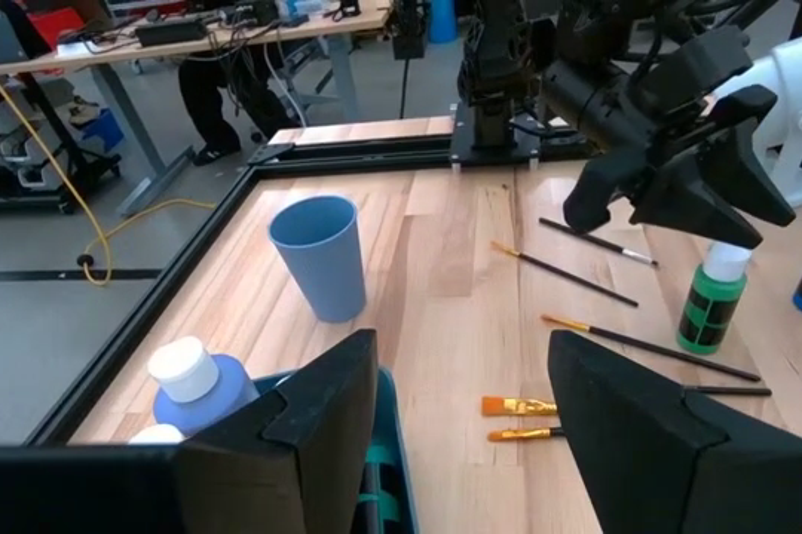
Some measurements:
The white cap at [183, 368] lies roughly seven inches from the fingertips.
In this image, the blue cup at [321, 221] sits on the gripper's left.
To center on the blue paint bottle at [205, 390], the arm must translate left.
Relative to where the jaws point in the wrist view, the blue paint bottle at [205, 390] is three inches down.
